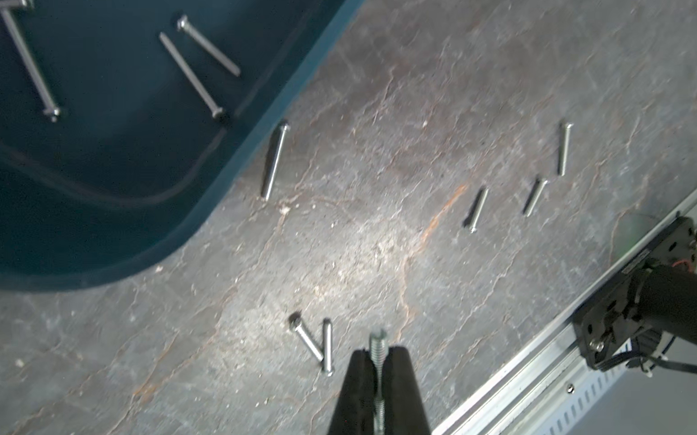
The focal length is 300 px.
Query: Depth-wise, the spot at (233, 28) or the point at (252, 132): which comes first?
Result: the point at (252, 132)
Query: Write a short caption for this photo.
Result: Gripper picking up scattered screws
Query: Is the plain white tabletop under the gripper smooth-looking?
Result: It isn't plain white; it's grey-brown with veins and speckles
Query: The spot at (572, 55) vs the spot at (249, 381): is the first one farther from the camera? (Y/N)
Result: Y
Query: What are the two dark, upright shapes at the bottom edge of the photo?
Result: The gripper's fingers
